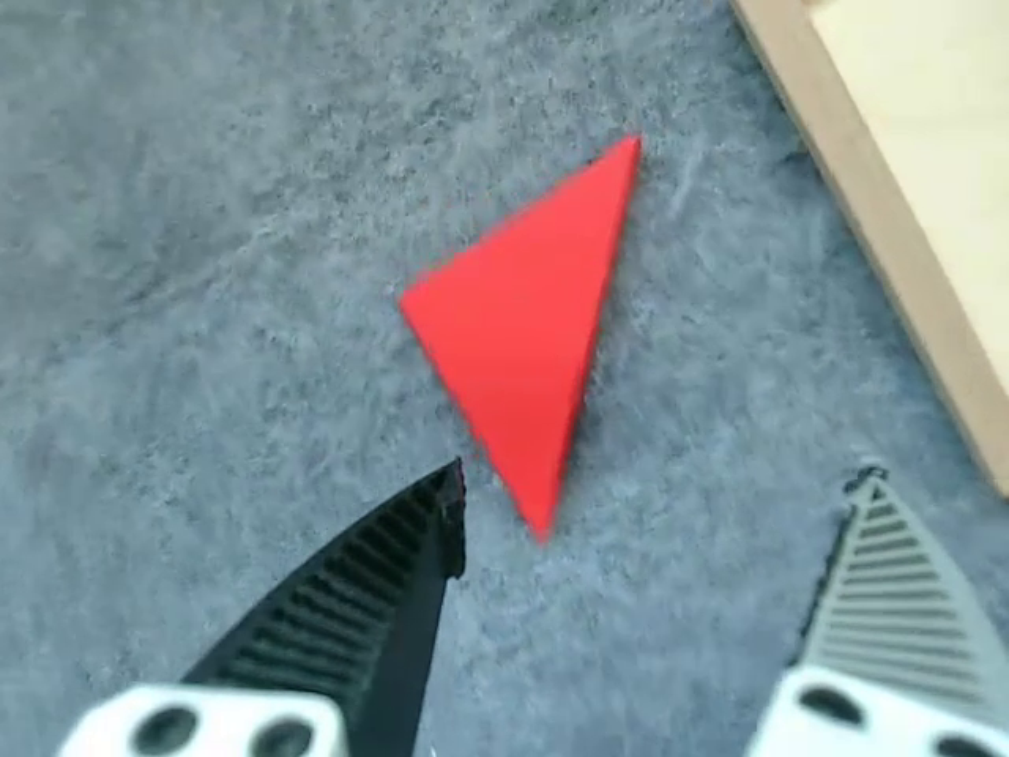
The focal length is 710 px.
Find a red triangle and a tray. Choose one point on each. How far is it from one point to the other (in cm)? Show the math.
Red triangle: pixel (528, 331), depth: about 16.3 cm
Tray: pixel (875, 221), depth: about 14.4 cm
Offset across the image: about 7.2 cm
Depth offset = 16.3 - 14.4 = 1.9 cm
Total distance = sqrt(offset across the image^2 + depth offset^2) = sqrt(7.2^2 + 1.9^2) = 7.4 cm
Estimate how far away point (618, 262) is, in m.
0.165
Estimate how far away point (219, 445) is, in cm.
20.1
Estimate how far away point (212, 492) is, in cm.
20.4
